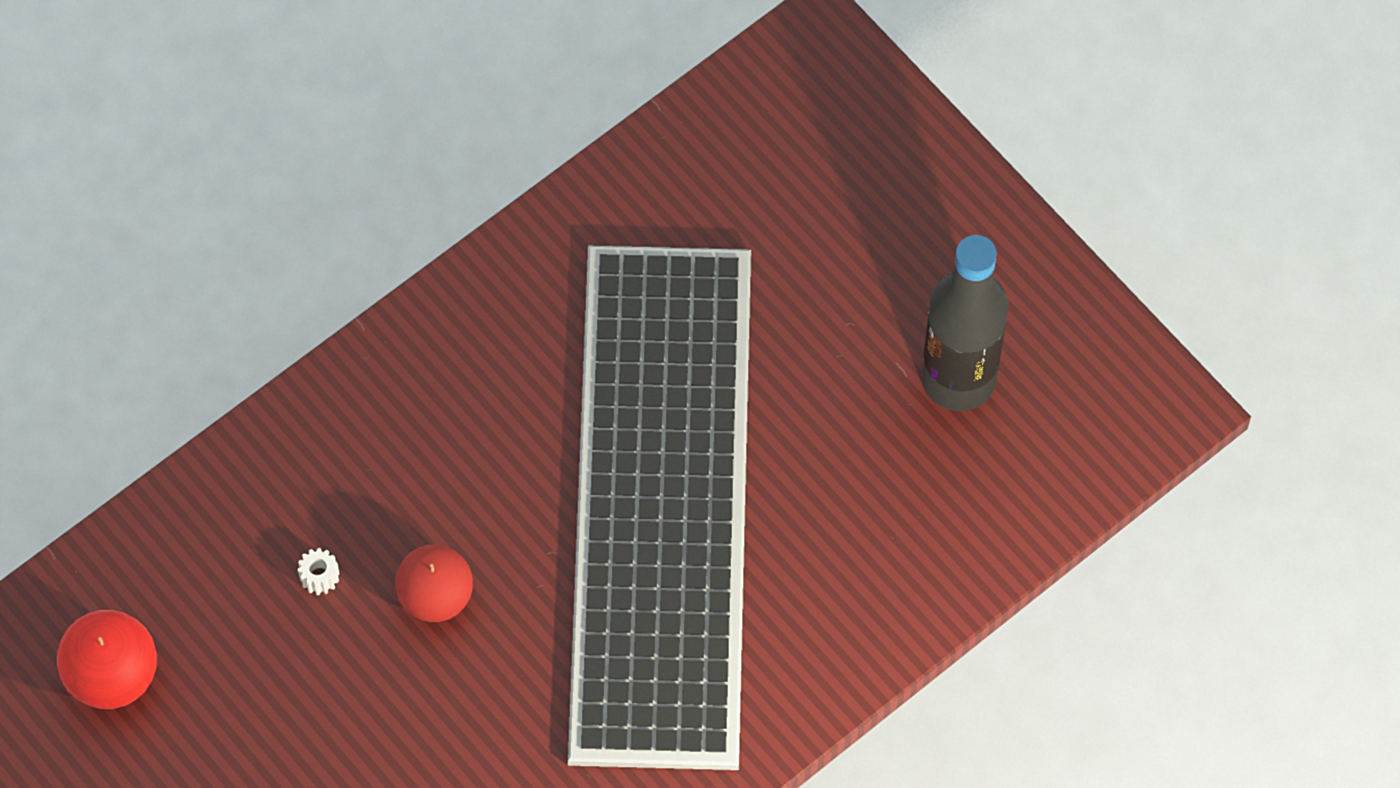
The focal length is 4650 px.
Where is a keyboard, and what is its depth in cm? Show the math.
Pixel: (661, 509)
Opposite edges: (578, 505), (744, 509)
Apparent span = sqrt((744 - 578)**2 + (509 - 505)**2) = 166 px
Real span ~ 12.9 cm
Distance from the camera = focal length * real span / apparent span = 4650 * 12.9 / 166 = 361.4 cm
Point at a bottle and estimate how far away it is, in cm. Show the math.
Pixel: (965, 329)
Opposite edges: (928, 317), (1004, 328)
Apparent span = sqrt((1004 - 928)**2 + (328 - 317)**2) = 77 px
Real span ~ 5.9 cm
Distance from the camera = focal length * real span / apparent span = 4650 * 5.9 / 77 = 356.3 cm
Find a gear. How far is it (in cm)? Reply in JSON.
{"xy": [316, 563], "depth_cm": 360.8}
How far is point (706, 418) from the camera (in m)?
3.651
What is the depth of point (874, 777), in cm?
418.5
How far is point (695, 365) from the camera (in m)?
3.672
